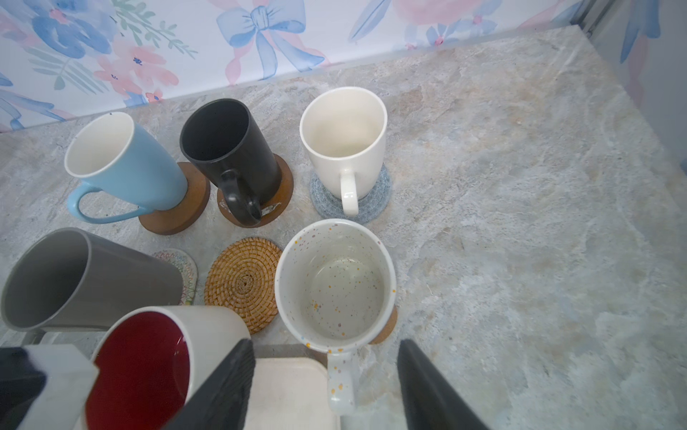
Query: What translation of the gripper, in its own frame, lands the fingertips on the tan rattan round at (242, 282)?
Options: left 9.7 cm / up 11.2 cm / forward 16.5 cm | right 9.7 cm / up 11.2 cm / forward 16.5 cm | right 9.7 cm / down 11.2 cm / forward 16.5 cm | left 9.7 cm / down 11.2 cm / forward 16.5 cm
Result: left 9.7 cm / down 11.2 cm / forward 16.5 cm
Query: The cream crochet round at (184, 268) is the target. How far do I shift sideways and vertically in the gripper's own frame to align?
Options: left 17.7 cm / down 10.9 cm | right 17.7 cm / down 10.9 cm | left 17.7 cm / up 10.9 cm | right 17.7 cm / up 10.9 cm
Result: left 17.7 cm / down 10.9 cm
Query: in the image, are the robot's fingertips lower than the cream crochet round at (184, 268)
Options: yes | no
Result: yes
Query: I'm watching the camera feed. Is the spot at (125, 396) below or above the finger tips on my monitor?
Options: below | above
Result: below
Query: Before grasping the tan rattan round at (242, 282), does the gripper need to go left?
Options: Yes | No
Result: Yes
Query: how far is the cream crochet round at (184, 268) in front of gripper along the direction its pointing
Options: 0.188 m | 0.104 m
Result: 0.188 m
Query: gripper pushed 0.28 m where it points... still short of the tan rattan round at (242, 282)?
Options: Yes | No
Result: No
